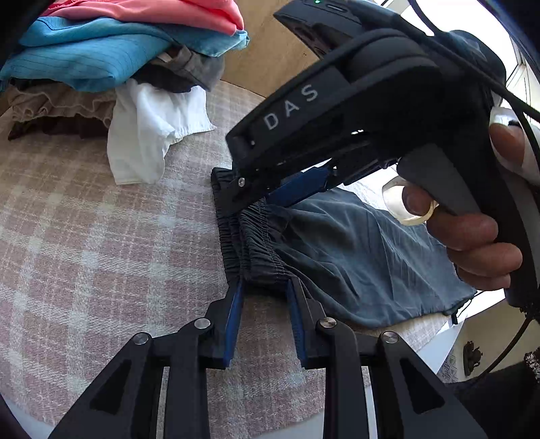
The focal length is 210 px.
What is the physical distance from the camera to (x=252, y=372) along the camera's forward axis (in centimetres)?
10.6

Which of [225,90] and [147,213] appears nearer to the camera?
[147,213]

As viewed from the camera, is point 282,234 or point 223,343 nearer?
point 223,343

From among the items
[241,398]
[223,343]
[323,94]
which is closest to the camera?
[323,94]

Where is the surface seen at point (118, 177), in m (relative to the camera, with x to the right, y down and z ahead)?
(-0.112, -0.039, 0.124)

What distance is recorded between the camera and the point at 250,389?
0.324 ft

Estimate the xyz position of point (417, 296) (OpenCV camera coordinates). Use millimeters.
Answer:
(238, 107, 253)

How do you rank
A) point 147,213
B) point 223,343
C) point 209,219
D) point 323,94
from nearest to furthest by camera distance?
point 323,94, point 223,343, point 147,213, point 209,219

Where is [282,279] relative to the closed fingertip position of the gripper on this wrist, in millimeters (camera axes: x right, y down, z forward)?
(10, -3, -2)

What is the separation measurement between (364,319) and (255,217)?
0.443ft

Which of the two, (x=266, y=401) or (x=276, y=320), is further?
(x=276, y=320)

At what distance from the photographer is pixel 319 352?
6.4 cm

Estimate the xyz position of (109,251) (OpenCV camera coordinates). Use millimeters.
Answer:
(-96, 14, 100)

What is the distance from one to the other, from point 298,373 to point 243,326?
0.054m

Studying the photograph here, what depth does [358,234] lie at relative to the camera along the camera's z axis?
0.228 metres

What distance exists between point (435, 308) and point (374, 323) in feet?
0.809

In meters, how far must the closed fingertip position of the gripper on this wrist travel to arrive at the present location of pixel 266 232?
0.039

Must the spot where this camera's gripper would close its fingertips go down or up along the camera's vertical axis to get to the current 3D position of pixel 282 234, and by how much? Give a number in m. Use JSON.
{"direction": "up", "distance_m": 0.031}

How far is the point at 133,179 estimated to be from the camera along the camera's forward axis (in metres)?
0.129

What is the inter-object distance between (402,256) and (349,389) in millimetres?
307

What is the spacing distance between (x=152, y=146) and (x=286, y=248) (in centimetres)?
12.1

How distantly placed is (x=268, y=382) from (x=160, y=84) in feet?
0.763

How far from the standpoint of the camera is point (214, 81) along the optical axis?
0.150 meters

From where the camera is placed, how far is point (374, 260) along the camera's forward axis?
0.743 feet

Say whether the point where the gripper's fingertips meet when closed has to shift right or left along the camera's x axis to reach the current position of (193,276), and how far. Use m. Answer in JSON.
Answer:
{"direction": "left", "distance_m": 0.046}

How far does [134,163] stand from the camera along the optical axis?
123 mm

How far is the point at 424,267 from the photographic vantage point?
0.333 metres
